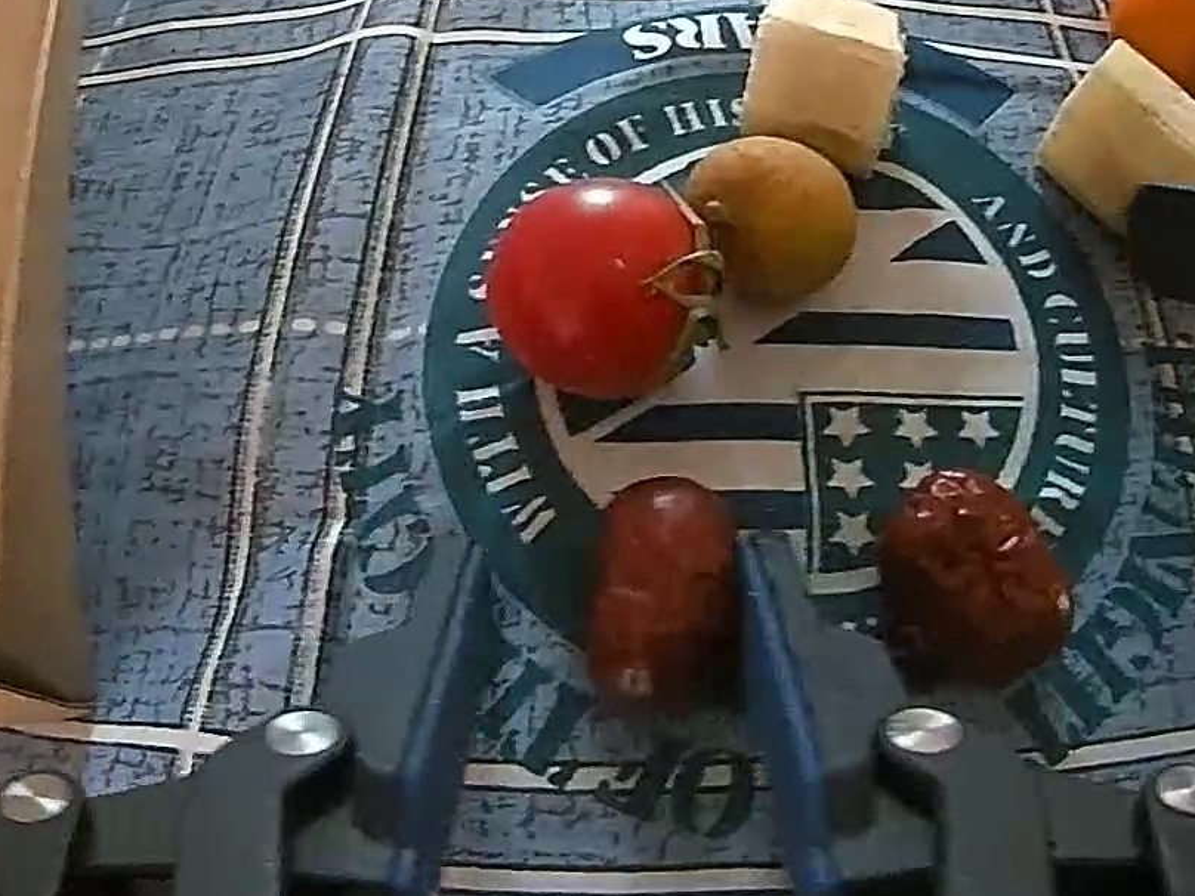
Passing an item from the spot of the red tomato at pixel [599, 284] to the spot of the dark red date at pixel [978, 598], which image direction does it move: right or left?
Right.
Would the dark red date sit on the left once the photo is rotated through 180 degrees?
Yes.
